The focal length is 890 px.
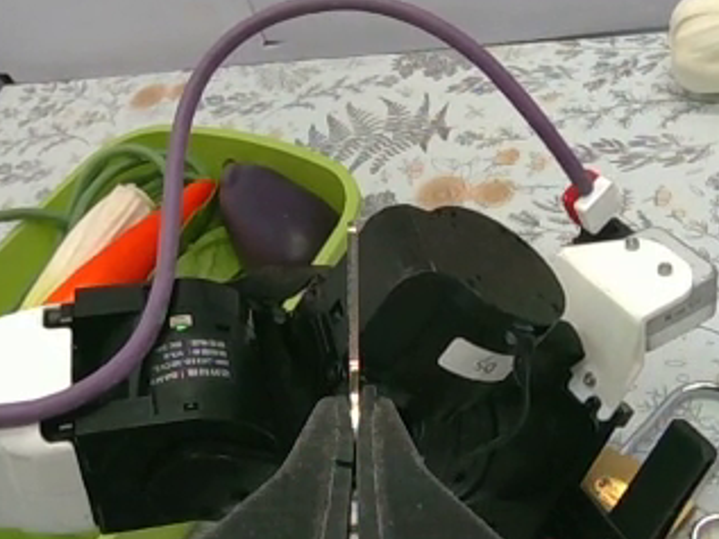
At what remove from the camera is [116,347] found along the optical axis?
29.3 cm

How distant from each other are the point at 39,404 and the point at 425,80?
0.572 meters

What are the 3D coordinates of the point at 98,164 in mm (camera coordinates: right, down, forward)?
(-205, -83, 705)

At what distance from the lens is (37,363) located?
11.16 inches

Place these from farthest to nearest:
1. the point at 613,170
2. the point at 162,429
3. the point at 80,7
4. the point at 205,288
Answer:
the point at 80,7, the point at 613,170, the point at 205,288, the point at 162,429

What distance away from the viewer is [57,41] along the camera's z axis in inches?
39.19

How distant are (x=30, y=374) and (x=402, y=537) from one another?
22.2 centimetres

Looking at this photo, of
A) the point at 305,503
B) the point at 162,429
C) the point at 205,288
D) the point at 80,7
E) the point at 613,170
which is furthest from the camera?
the point at 80,7

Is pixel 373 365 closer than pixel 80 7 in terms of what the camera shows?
Yes

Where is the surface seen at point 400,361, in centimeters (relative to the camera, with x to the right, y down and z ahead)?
(1.3, 3.0, 29.2)

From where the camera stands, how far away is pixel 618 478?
45.7cm

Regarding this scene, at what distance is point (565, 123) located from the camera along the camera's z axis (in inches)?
26.98

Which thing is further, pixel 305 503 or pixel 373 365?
pixel 373 365

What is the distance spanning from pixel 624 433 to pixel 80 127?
65.5cm

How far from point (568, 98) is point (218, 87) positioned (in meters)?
0.358

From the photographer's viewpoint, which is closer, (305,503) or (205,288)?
(305,503)

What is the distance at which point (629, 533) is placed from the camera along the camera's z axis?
0.360 metres

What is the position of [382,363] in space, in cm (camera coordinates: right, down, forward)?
(0.7, 3.1, 29.2)

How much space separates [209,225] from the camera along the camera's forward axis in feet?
2.149

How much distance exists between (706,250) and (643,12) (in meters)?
0.264

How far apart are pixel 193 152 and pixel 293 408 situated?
0.447m

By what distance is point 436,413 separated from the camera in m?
0.303

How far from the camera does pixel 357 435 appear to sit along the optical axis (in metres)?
0.126
